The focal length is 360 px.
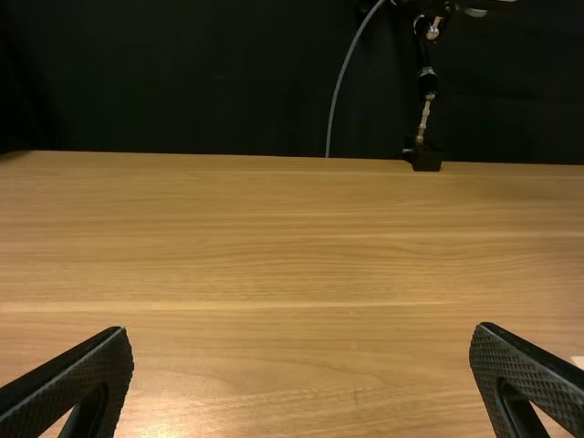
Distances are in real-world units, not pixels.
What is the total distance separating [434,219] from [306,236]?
0.174 metres

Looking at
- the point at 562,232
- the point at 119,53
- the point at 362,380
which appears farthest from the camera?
the point at 119,53

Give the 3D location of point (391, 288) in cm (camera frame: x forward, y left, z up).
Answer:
(33.6, -9.0, -6.8)

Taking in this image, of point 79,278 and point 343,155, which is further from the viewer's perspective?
point 343,155

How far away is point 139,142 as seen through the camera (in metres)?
0.639

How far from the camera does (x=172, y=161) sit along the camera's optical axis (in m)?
0.572

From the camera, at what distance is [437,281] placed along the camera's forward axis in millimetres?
349

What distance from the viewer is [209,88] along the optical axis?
0.608 metres

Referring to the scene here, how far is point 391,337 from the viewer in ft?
0.936

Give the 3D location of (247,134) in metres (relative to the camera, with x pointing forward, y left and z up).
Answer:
(0.652, 0.086, 0.151)

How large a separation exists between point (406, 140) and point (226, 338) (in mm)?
491

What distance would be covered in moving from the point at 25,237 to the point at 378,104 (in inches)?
22.20

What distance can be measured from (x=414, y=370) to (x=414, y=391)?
1.8 cm

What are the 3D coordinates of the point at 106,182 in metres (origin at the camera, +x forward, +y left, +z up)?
(0.494, 0.263, 0.048)

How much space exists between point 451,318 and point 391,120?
1.480ft

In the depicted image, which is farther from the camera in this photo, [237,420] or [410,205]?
[410,205]

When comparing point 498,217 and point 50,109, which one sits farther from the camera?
point 50,109

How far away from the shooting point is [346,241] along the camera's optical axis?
402mm

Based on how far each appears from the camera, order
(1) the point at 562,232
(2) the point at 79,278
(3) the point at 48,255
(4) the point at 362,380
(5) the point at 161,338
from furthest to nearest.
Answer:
(1) the point at 562,232
(3) the point at 48,255
(2) the point at 79,278
(5) the point at 161,338
(4) the point at 362,380

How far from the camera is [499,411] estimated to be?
0.070 m

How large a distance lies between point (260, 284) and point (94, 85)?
19.08 inches

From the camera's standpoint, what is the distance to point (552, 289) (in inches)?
13.64

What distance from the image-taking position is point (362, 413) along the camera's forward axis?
229 mm
